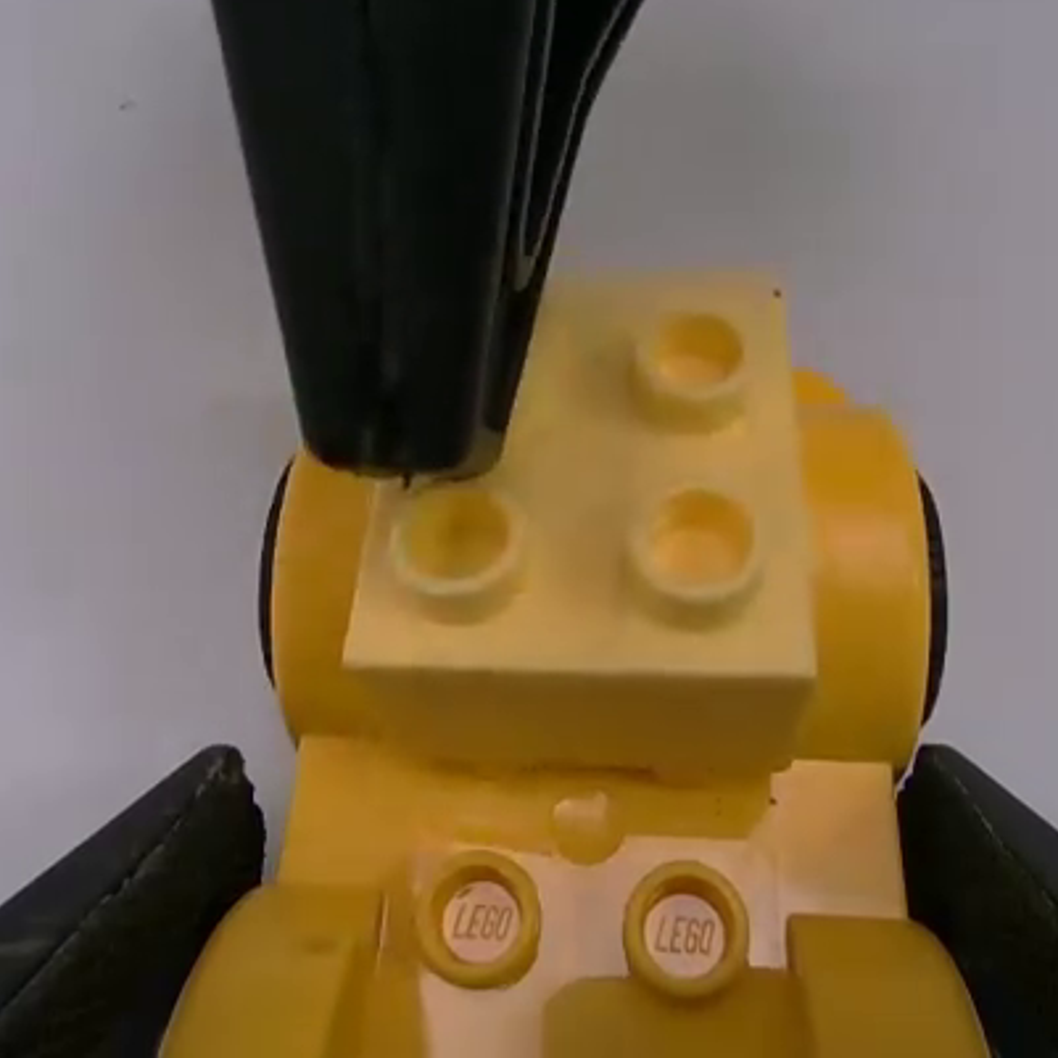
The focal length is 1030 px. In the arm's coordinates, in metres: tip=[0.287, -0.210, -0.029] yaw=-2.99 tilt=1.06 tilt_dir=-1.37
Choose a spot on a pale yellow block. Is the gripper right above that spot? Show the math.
Pale yellow block: pixel (579, 676)
Spot straight below the gripper: (566, 808)
Offset right in the picture: about 0.003 m
Offset up in the picture: about 0.003 m
Picture right, in the arm's axes = (cos(yaw), sin(yaw)) = (cos(-2.99), sin(-2.99)) = (-0.989, -0.151)
Picture up, in the arm's axes = (-sin(yaw), cos(yaw)) = (0.151, -0.989)
Move = offset right * picture right + offset up * picture up = 0.003 * (-0.989, -0.151) + 0.003 * (0.151, -0.989) = (-0.003, -0.003) m
Goal = tip + move = (0.287, -0.210) + (-0.003, -0.003) = (0.284, -0.213) m
Length of the move = sqrt((-0.003)^2 + (-0.003)^2) = 0.004 m
Lined up (within 0.02 m)? 0.004 < 0.02, so yes
